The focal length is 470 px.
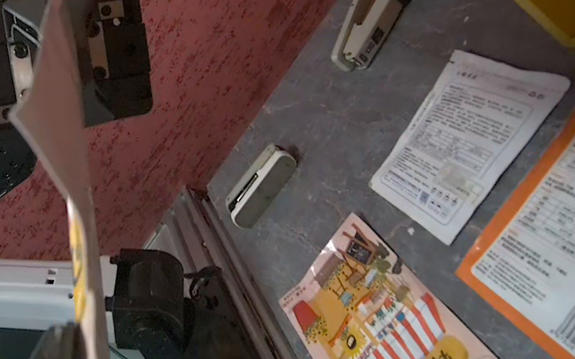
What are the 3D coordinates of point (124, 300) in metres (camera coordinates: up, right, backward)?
(-0.109, -0.156, -0.456)

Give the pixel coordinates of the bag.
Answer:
[63,77]

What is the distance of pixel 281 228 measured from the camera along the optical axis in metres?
0.59

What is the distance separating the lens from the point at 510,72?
46.9 centimetres

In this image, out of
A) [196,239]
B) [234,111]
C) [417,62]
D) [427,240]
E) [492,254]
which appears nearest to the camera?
[492,254]

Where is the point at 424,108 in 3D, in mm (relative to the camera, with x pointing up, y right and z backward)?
(68, 122, -517)

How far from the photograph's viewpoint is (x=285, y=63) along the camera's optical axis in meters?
0.81

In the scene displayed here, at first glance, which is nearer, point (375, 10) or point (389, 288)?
point (389, 288)

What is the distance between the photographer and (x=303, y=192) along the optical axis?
0.59 metres

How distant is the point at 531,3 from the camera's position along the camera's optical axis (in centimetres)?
40.8

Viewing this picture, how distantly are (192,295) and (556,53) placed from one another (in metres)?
0.44

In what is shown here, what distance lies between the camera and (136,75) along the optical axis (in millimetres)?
251

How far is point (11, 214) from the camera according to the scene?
27.79 inches

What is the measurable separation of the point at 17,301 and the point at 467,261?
1.270ft

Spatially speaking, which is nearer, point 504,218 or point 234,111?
point 504,218

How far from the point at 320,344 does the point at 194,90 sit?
41.4 centimetres

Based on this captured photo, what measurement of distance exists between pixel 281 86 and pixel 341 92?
129 mm

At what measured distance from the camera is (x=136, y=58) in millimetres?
252
